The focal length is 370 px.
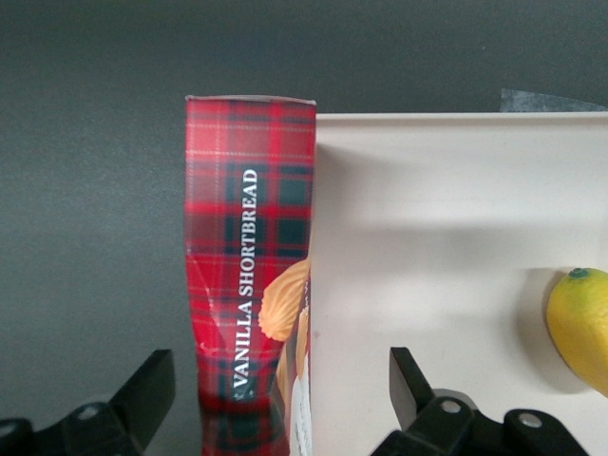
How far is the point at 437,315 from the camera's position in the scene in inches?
9.00

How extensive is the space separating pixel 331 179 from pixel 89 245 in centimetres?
15.1

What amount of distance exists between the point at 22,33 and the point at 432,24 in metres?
0.239

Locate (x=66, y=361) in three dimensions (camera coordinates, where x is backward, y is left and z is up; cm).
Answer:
(-22.7, 14.9, -8.0)

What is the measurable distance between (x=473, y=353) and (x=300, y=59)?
8.25 inches

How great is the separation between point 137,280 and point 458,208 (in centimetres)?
20.1

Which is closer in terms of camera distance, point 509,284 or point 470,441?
point 470,441

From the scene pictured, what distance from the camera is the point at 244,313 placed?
0.376 ft

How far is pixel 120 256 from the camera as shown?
22.3 centimetres

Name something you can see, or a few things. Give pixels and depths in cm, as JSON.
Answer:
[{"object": "box", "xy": [249, 275], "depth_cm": 11.4}]

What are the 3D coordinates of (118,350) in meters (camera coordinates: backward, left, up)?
(-0.227, 0.117, -0.073)

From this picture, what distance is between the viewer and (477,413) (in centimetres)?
10.5

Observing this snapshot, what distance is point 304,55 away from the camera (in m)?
0.217

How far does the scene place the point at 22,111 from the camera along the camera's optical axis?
216 millimetres

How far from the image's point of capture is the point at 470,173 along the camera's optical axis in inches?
8.78

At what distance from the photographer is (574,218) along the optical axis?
0.226m
